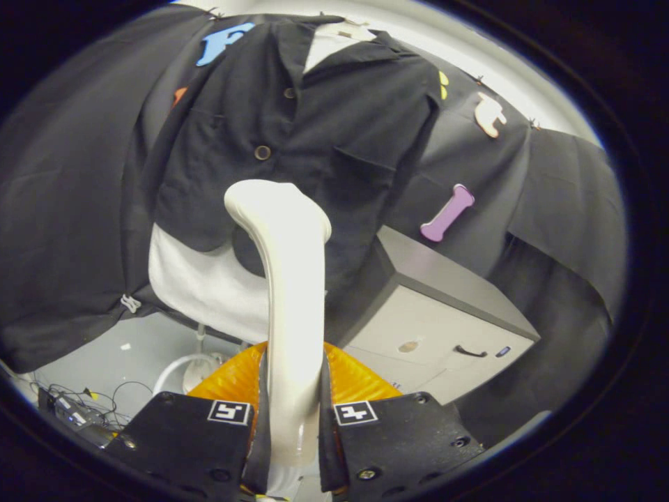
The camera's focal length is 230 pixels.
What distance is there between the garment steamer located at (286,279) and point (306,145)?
9.6 in

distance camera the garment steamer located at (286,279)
4.9 in

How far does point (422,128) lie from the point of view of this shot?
11.9 in

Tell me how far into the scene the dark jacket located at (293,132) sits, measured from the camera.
10.8 in

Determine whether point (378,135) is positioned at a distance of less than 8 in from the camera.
Nope

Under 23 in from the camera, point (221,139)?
Yep

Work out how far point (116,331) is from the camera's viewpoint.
32.1 in

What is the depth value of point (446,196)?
31.6 in

